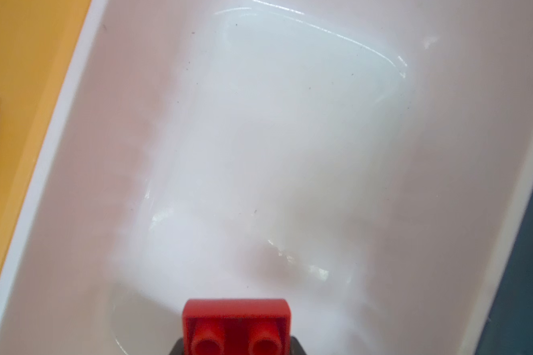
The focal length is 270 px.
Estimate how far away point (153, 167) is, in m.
0.157
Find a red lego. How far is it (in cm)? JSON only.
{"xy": [235, 332], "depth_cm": 8.0}
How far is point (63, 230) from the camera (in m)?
0.112
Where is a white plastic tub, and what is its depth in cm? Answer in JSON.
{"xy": [299, 132], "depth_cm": 15.5}
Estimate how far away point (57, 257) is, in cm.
11.4
